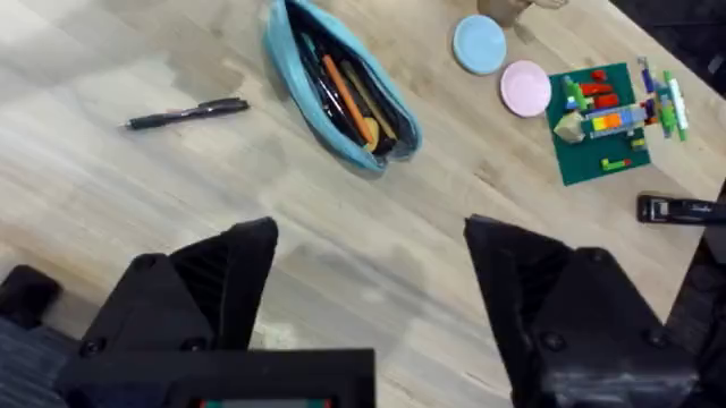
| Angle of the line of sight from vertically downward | 14° |
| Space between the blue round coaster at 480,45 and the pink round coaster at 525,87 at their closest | 0.014 m |
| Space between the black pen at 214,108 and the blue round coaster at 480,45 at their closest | 0.280 m |
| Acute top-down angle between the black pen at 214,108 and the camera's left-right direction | 15° |
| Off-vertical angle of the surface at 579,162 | 88° |
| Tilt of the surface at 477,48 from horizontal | 3° |
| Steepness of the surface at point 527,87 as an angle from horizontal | 4° |
